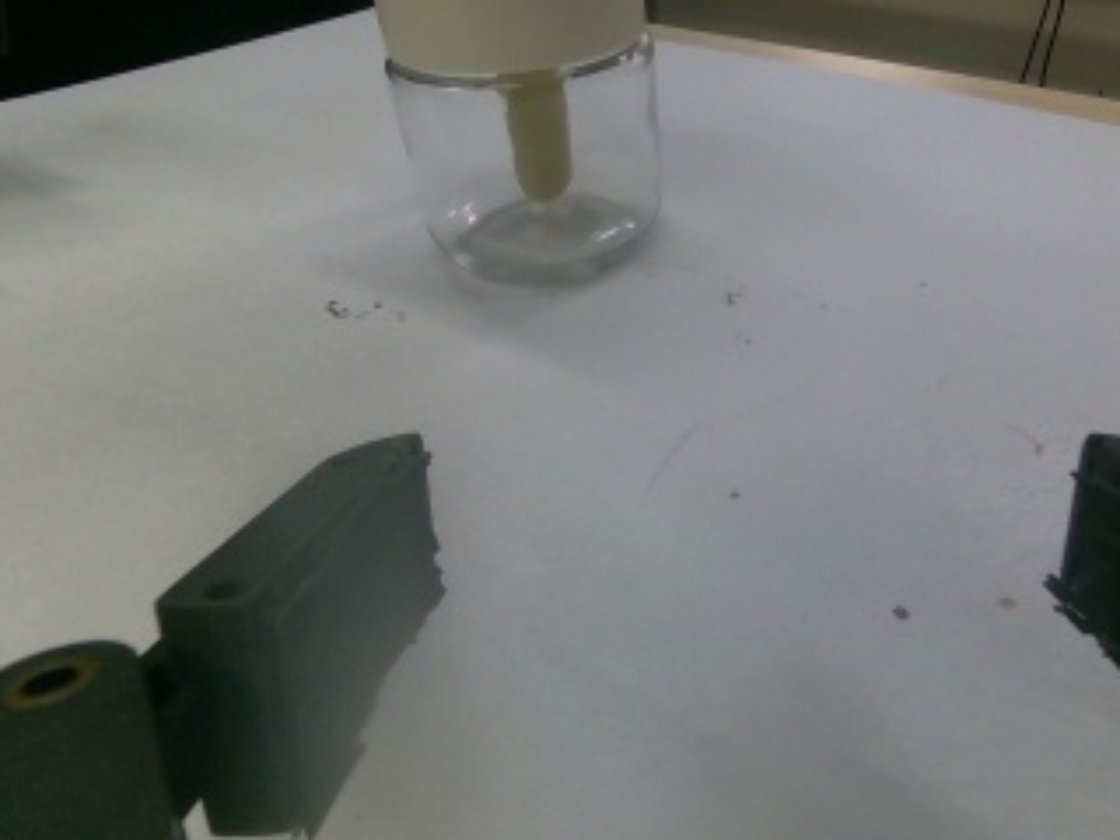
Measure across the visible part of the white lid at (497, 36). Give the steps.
Real size ≈ 7.2 cm
Edges: (386, 36), (638, 36)
Apparent size = 638 − 386 = 252 px
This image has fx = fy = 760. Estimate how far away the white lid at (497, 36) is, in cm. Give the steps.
Depth = focal length × real size ÷ apparent size = 760 × 7.2 ÷ 252 = 21.7 cm
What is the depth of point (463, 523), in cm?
17.7
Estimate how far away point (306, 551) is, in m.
0.068
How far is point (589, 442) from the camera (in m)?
0.197
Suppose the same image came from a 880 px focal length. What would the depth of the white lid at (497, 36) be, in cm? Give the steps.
Depth = focal length × real size ÷ apparent size = 880 × 7.2 ÷ 252 = 25.1 cm
